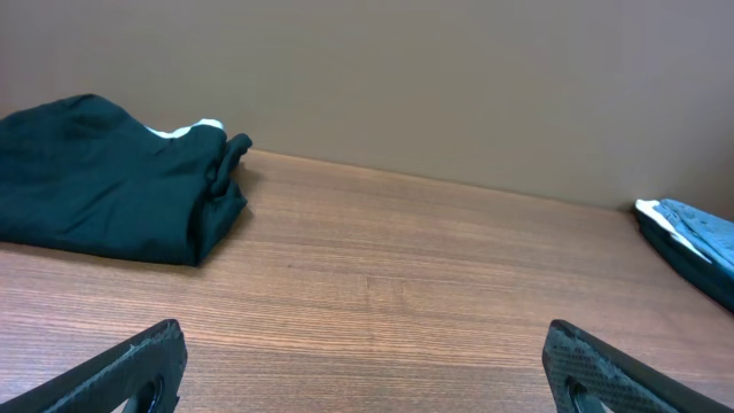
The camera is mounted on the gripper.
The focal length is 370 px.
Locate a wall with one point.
(460, 79)

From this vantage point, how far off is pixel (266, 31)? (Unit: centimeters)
Roughly 50.4 cm from the viewpoint.

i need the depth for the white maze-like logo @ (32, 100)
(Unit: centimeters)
I'd need a view that shows the white maze-like logo, and this one doesn't.

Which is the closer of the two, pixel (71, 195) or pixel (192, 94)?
Pixel (71, 195) is closer.

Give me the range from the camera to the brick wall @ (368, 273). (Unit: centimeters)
I can't answer that: there isn't a brick wall in the photo.

